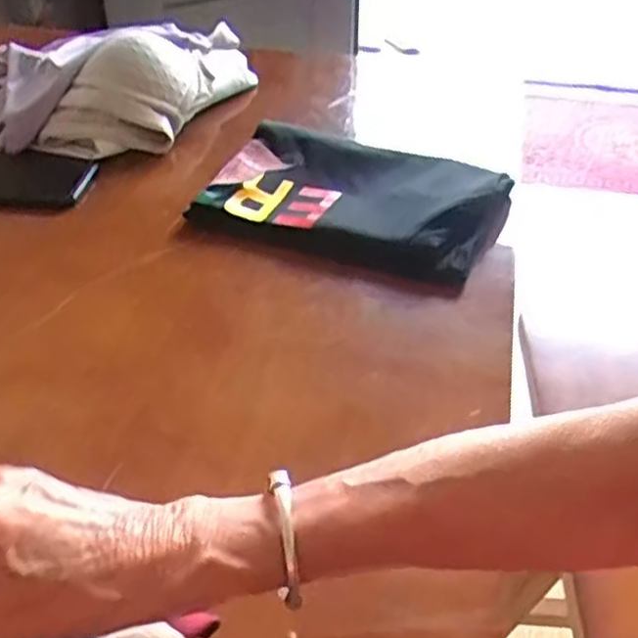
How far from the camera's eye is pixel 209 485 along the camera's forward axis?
44.2 cm

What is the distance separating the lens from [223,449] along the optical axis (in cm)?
45.9

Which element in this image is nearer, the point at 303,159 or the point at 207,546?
the point at 207,546

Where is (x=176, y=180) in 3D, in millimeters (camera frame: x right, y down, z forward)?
(-135, -132, 715)

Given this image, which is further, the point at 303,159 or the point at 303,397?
the point at 303,159

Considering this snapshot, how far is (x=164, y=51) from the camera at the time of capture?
30.34 inches

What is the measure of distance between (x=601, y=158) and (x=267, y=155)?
1800mm

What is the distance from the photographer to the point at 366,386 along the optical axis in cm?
49.3

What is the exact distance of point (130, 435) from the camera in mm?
452

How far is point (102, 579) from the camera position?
0.939 ft

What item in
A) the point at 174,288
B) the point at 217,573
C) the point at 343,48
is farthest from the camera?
the point at 343,48

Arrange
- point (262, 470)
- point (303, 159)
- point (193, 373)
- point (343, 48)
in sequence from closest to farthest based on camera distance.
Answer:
1. point (262, 470)
2. point (193, 373)
3. point (303, 159)
4. point (343, 48)

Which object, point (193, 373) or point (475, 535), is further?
point (193, 373)

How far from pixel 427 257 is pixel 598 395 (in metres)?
0.41

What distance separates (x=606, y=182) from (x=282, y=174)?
1637 millimetres

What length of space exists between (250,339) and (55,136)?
0.35 meters

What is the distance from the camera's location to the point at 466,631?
428 mm

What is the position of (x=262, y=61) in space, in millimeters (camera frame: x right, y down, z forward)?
(-71, -325, 942)

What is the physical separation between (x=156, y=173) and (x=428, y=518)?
512 millimetres

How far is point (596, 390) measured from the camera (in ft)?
2.87

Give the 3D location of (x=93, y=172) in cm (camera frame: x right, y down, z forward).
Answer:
(-21.2, -13.8, 70.9)

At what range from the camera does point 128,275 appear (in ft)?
1.91

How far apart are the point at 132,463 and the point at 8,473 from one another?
5.29 inches
